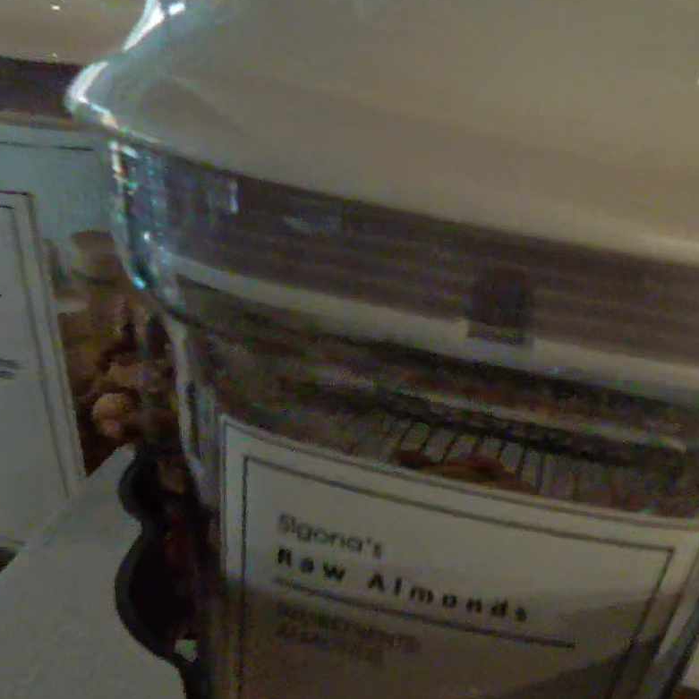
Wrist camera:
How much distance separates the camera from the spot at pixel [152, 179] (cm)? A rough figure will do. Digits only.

8

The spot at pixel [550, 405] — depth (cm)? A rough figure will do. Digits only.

7

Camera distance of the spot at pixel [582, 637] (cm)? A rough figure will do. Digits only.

9

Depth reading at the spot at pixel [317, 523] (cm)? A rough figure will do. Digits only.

9

